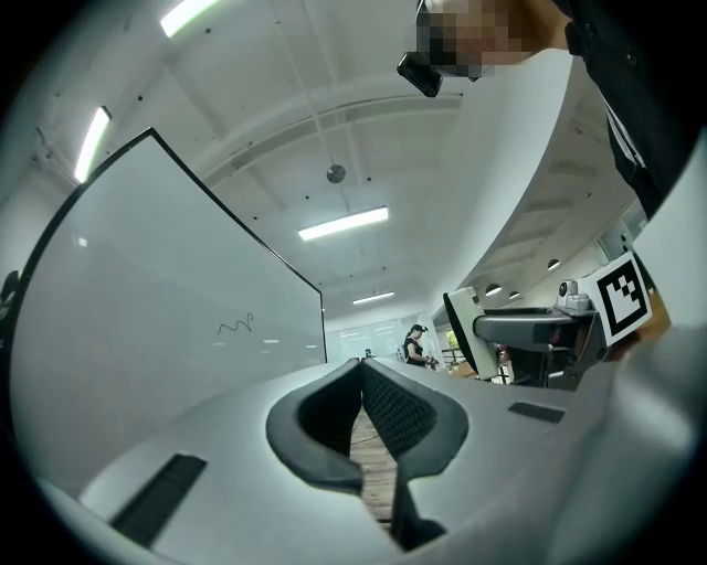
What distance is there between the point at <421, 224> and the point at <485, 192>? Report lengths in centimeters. Around 111.0 cm.
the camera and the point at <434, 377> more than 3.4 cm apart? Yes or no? yes
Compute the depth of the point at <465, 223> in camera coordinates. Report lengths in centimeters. Its depth is about 266.1 cm.
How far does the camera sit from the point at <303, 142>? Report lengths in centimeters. About 144.5 cm.
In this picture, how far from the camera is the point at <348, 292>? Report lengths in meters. I'd estimate 4.158 m.
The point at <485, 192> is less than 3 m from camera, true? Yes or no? yes
